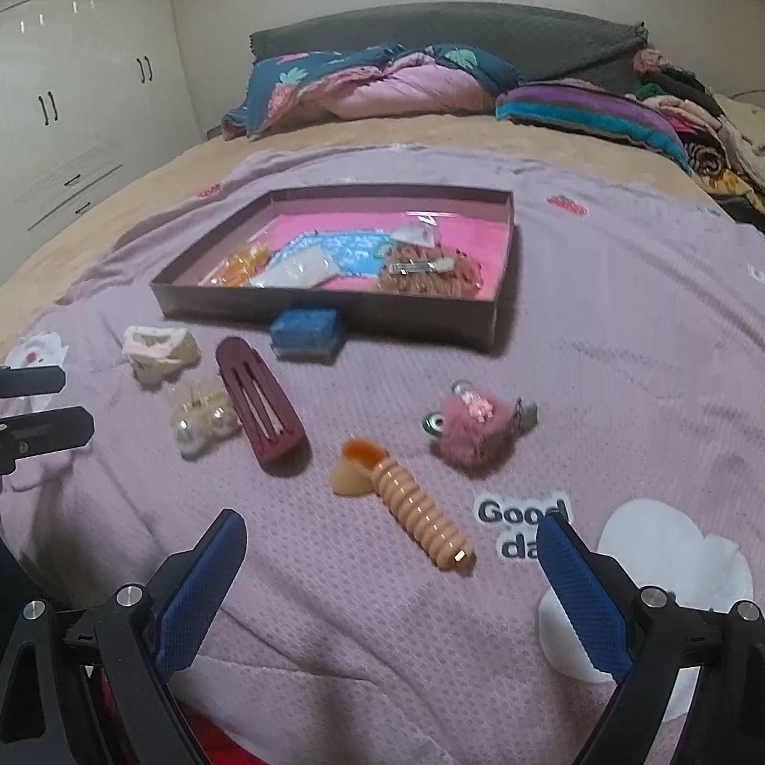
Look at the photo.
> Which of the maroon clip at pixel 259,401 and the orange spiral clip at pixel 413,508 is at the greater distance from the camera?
The maroon clip.
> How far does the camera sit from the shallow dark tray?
23.6 cm.
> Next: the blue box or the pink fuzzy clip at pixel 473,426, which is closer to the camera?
The pink fuzzy clip.
